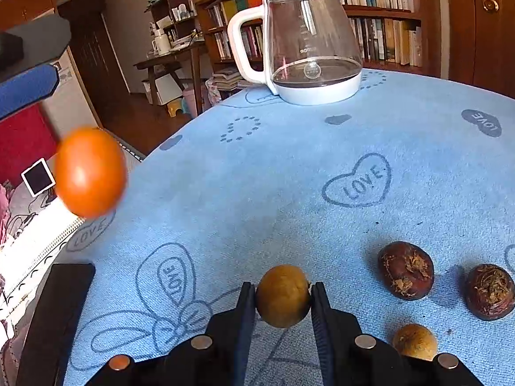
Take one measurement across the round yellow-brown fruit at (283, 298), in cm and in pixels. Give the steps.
Real size ≈ 2.9 cm
Edges: (283, 265), (283, 328)
Size in the image = 328 - 265 = 63 px
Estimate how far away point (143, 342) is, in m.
0.170
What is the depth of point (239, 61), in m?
0.379
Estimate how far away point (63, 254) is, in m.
0.248
